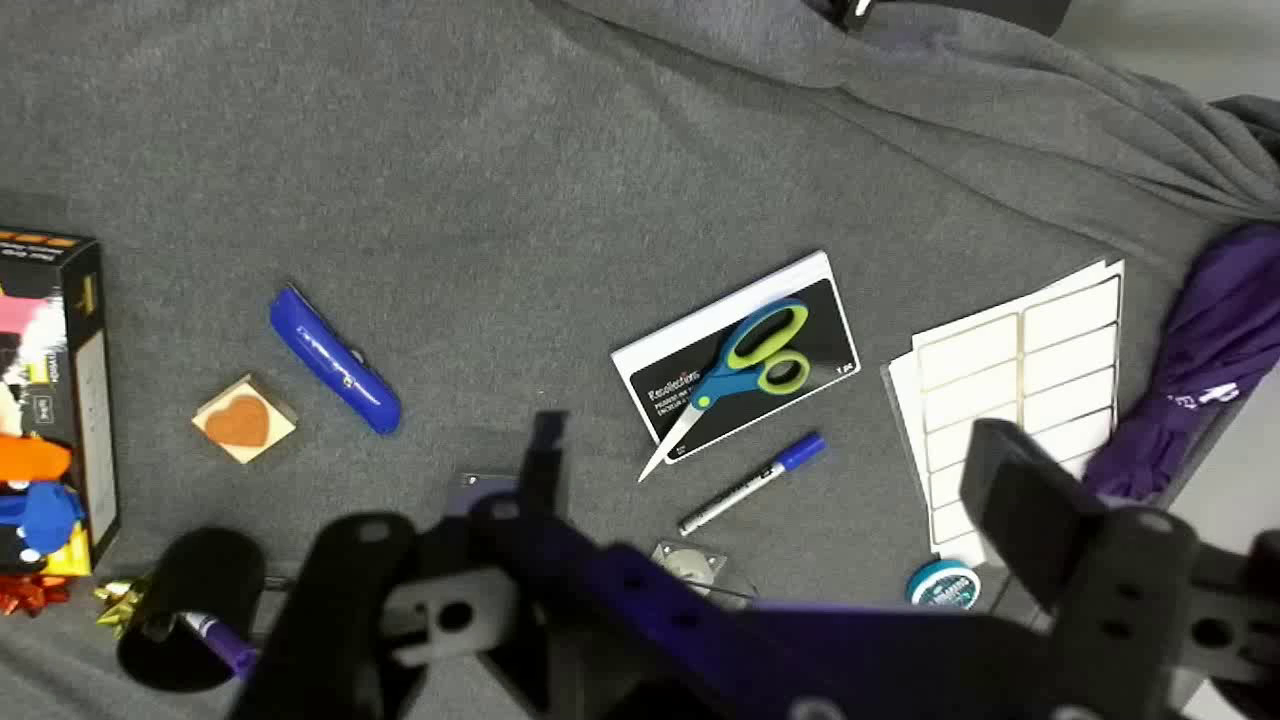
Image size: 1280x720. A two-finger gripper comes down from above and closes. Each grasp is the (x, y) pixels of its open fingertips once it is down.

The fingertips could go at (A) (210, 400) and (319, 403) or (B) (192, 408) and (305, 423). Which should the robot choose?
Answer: B

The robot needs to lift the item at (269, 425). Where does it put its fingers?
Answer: [[213, 368], [286, 452]]

